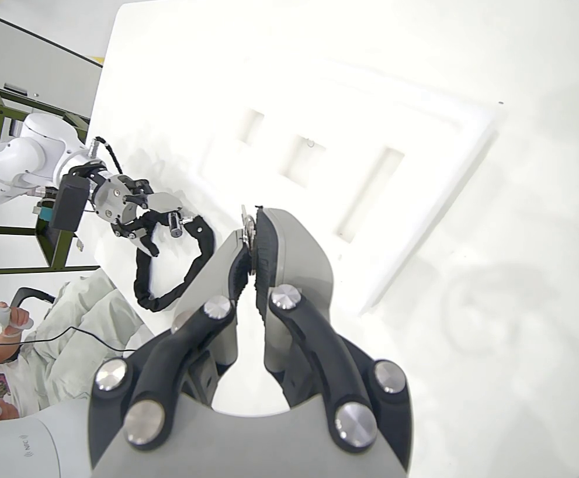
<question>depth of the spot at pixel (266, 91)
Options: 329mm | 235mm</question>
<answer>329mm</answer>
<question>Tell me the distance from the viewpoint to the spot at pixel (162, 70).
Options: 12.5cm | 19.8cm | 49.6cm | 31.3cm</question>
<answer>49.6cm</answer>
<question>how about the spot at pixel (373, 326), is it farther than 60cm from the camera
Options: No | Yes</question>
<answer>No</answer>
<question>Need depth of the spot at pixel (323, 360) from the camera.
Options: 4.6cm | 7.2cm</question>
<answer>7.2cm</answer>
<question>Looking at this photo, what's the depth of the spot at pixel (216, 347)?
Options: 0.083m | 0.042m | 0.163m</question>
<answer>0.083m</answer>
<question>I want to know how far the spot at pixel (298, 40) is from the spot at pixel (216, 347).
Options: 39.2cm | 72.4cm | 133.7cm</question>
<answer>39.2cm</answer>
